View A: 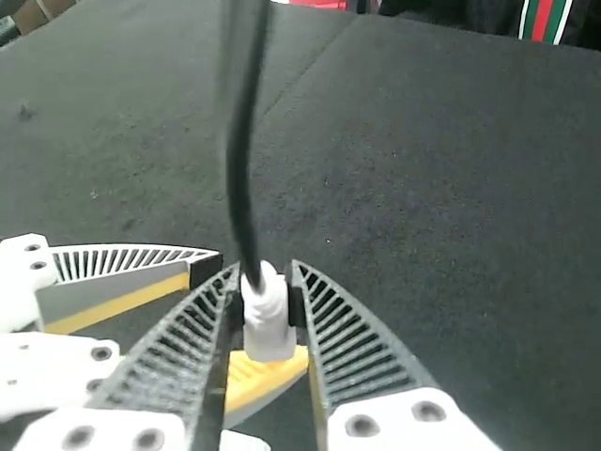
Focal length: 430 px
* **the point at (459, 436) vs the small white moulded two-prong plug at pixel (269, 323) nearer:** the point at (459, 436)
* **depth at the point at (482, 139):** 12 in
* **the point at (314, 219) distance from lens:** 11 in
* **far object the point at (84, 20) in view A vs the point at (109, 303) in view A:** the point at (84, 20) in view A
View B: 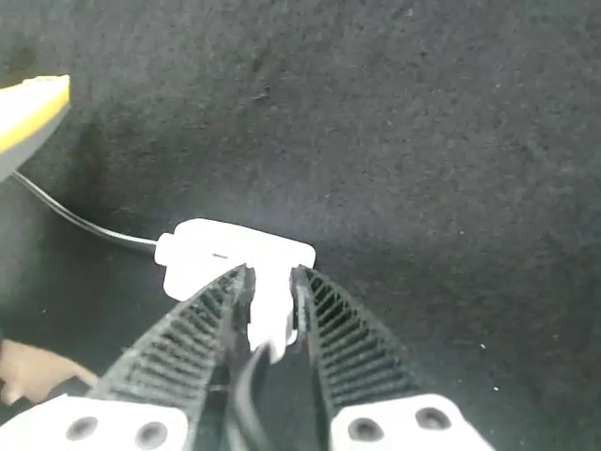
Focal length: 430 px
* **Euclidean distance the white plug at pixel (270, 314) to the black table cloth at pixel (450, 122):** 3 in
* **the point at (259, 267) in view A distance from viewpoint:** 4 in
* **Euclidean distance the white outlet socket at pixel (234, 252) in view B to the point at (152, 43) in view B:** 3 in
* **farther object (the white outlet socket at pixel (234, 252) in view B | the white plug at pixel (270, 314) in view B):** the white outlet socket
